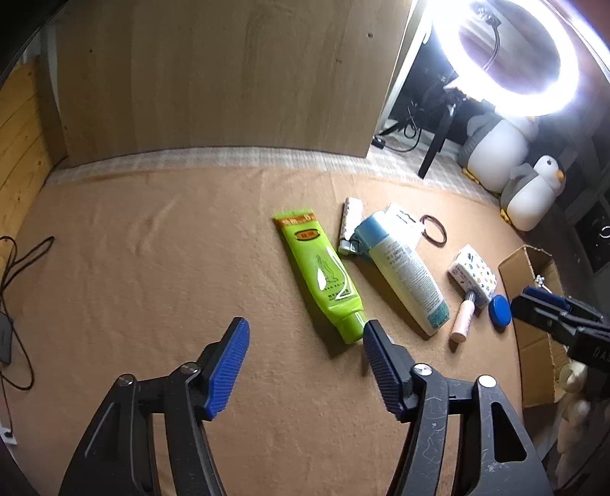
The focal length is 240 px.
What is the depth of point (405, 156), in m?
0.41
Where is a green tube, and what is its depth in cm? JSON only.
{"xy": [331, 286], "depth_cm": 21.5}
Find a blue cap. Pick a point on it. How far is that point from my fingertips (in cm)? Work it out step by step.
Where the fingertips would meet: pixel (305, 322), depth ≈ 13.1 cm
Blue cap: pixel (373, 229), depth ≈ 23.5 cm
Ahead = object depth − fingertip depth = 23.5 − 13.1 = 10.4 cm
Right of the fingertips ≈ 7.0 cm
Down from the fingertips ≈ -6.7 cm
Distance = √(ahead² + right² + down²) = √(10.4² + 7.0² + (-6.7)²) = 14.2 cm
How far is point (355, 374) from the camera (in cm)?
19.1
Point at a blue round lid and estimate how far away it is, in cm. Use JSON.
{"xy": [500, 314], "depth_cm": 24.2}
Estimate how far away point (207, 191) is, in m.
0.26
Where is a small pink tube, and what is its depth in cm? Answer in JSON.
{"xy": [467, 309], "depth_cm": 22.9}
